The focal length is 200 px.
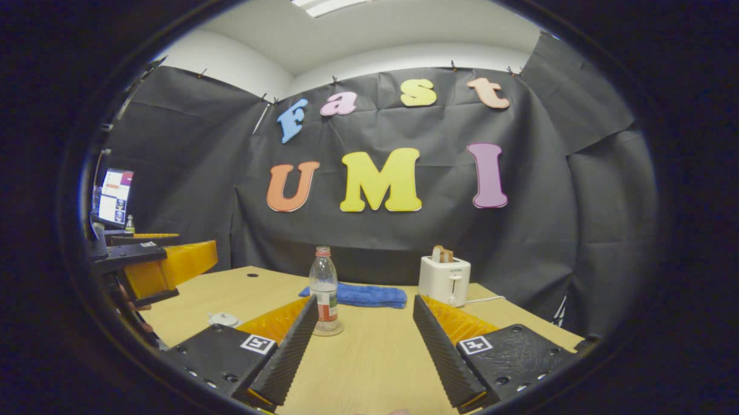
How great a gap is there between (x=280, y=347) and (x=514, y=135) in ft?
3.57

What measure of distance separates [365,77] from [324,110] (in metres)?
0.44

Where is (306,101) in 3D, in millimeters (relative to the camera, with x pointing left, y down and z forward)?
(497, -950, 1256)

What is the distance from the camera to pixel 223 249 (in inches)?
38.49

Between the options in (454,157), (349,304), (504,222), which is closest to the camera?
(349,304)

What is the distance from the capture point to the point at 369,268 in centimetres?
80.3

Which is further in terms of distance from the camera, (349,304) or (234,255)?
(234,255)

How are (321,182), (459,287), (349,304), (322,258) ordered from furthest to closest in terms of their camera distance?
1. (321,182)
2. (349,304)
3. (459,287)
4. (322,258)

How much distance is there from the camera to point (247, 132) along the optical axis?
125.8cm

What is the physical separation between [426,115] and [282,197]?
3.132ft

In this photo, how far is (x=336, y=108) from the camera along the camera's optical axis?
3.666 ft

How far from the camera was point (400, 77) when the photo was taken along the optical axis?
1.03 metres

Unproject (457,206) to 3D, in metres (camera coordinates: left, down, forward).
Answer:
(-0.353, -0.006, 0.718)

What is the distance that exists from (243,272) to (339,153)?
87.9cm

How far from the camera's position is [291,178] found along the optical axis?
106.0 centimetres

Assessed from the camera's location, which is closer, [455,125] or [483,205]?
[483,205]

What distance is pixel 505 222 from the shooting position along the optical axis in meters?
0.65

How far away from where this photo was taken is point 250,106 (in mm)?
1277

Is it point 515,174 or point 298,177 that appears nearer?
point 515,174

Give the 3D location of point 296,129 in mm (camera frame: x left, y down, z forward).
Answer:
(509, -627, 1185)

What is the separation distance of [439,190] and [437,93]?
715 mm

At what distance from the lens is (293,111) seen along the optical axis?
4.147 feet

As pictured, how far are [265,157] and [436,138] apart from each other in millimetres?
1111
